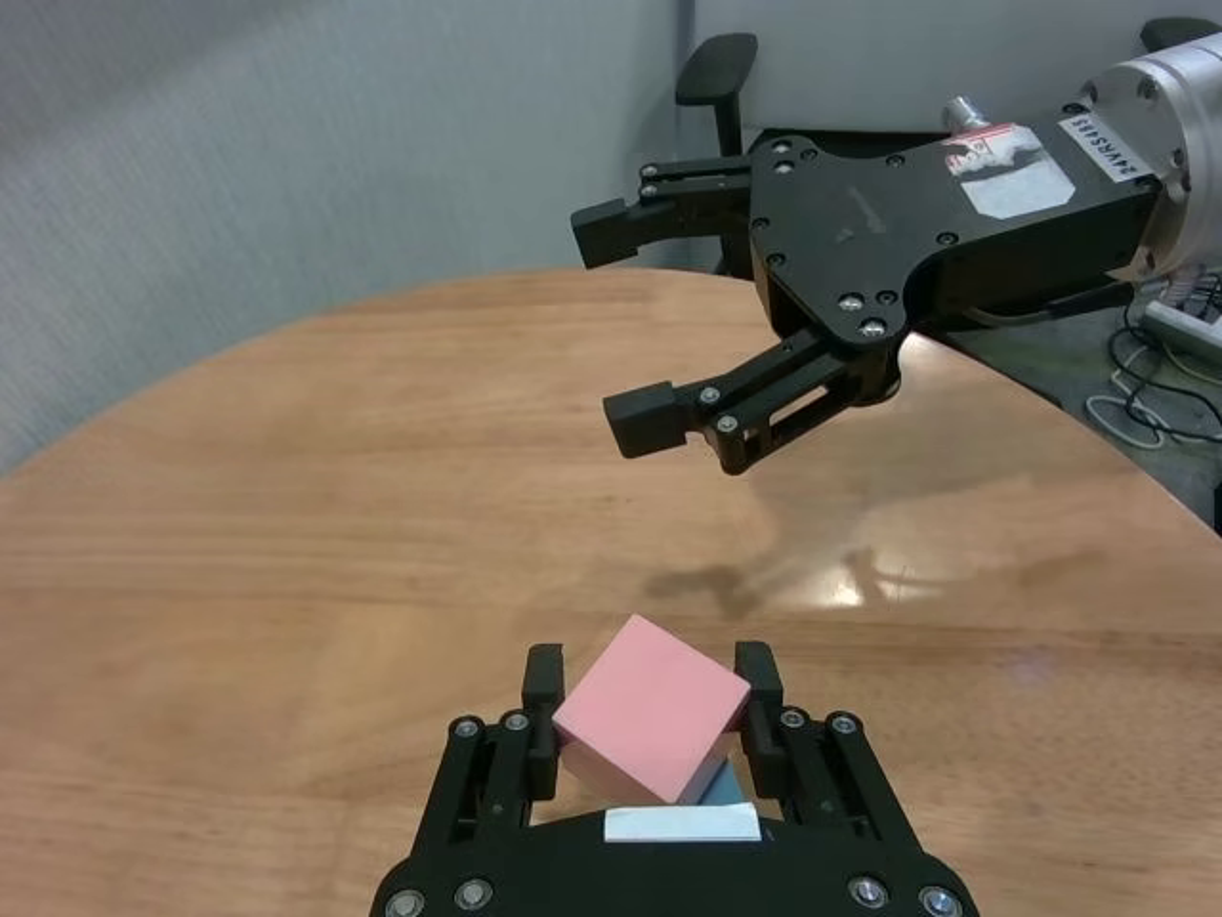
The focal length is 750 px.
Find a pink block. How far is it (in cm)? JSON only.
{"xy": [642, 725], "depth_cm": 14.9}
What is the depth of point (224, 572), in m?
0.322
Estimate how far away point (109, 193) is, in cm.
41.4
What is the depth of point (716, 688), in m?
0.153
